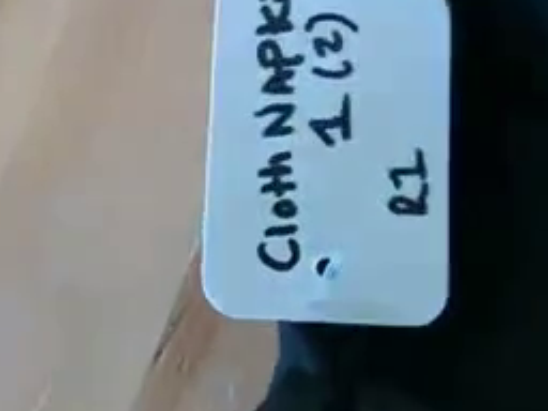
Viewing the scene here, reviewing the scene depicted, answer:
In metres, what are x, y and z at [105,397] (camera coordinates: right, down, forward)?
(-0.035, 0.040, 0.142)

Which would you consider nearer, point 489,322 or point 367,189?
point 367,189

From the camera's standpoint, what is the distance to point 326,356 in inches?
3.97

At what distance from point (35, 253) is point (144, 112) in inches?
1.47

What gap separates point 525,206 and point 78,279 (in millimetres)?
91

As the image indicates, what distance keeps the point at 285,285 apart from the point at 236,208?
0.01 metres

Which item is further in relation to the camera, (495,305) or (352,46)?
(495,305)

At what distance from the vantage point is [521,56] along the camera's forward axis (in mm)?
138

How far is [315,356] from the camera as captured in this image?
0.10 m

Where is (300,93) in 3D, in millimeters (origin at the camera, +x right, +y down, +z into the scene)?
(4, -15, 99)

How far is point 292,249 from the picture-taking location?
9.4 centimetres

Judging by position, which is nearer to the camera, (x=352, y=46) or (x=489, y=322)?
(x=352, y=46)

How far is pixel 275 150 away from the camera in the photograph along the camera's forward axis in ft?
0.32

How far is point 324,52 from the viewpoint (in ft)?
0.33

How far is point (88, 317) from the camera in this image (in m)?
0.14

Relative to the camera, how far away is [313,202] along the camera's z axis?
0.315ft

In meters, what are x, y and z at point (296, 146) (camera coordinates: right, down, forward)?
(0.003, -0.008, 0.097)

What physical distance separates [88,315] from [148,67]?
2.09 inches

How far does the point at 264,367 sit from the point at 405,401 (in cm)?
5.8

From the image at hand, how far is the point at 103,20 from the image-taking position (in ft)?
0.48
